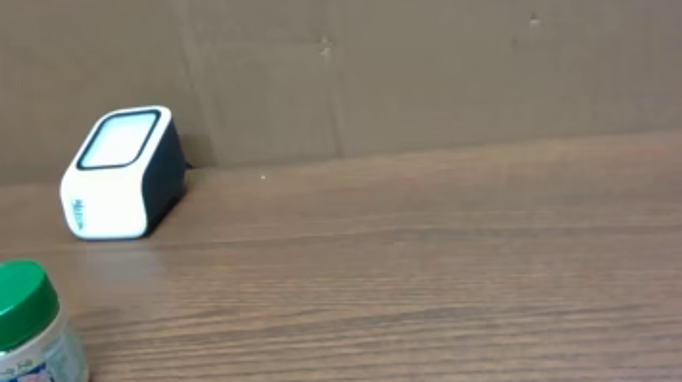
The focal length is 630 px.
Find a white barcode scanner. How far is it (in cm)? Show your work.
Position in the image: (123, 179)
Endpoints: (62, 183), (186, 165)
Span in pixels = sqrt((186 - 62)^2 + (183 - 165)^2) = 125 px
Actual span: about 12.0 cm
Distance from the camera = focal length * actual span / span in pixels = 630 * 12.0 / 125 = 60.5 cm
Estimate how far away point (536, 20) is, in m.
0.547
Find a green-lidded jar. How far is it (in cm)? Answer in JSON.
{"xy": [14, 344], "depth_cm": 34.9}
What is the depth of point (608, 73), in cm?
55.1
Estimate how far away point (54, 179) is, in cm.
78.0
